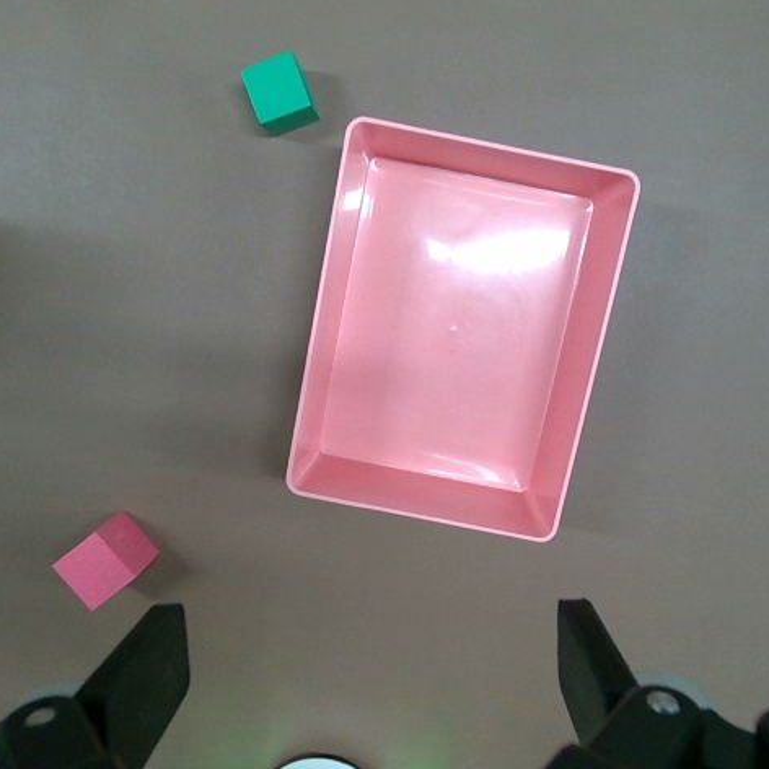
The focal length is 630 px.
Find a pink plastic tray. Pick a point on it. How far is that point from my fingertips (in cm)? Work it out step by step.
Where the fingertips would meet: pixel (372, 610), depth ≈ 16.4 cm
Pink plastic tray: pixel (473, 256), depth ≈ 61.0 cm
Ahead = object depth - fingertip depth = 61.0 - 16.4 = 44.6 cm
Right of the fingertips ≈ 6.8 cm
Down from the fingertips ≈ -18.0 cm
Distance = √(ahead² + right² + down²) = √(44.6² + 6.8² + (-18.0)²) = 48.6 cm
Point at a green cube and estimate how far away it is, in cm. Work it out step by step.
Pixel: (277, 88)
Edge pixels: (253, 104), (306, 84)
Size in pixels = √((306 - 253)² + (104 - 84)²) = 57 px
Actual size ≈ 5.0 cm
Distance from the camera = focal length × actual size / size in pixels = 630 × 5.0 / 57 = 55.3 cm
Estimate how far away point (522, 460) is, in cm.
64.1
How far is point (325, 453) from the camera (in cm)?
64.4
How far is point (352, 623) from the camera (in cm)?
67.5
